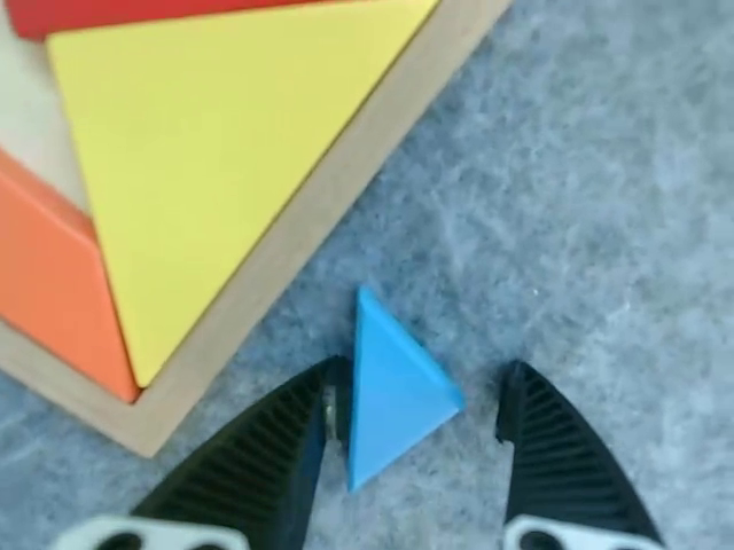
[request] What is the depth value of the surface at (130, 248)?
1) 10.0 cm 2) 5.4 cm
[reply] 1
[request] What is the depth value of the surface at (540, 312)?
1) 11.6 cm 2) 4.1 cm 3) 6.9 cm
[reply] 1
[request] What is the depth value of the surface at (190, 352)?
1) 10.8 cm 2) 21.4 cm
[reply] 1
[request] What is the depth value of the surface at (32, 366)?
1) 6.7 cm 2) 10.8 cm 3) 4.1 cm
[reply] 2
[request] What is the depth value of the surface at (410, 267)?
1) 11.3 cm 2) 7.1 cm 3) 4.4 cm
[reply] 1
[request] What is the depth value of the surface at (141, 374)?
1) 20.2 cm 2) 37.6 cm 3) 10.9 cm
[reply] 3
